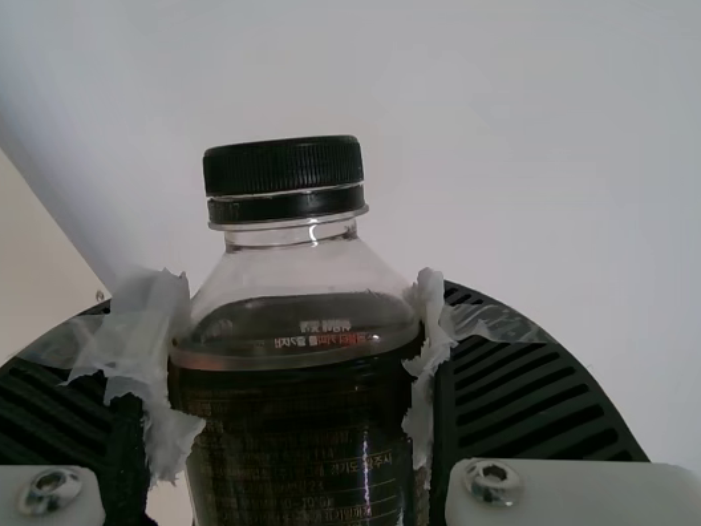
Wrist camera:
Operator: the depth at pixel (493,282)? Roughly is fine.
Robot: 660 mm
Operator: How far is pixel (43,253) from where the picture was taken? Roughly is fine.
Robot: 534 mm
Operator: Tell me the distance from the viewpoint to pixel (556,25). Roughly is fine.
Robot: 469 mm
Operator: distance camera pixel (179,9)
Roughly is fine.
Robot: 442 mm
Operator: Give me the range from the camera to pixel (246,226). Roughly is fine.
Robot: 108 mm
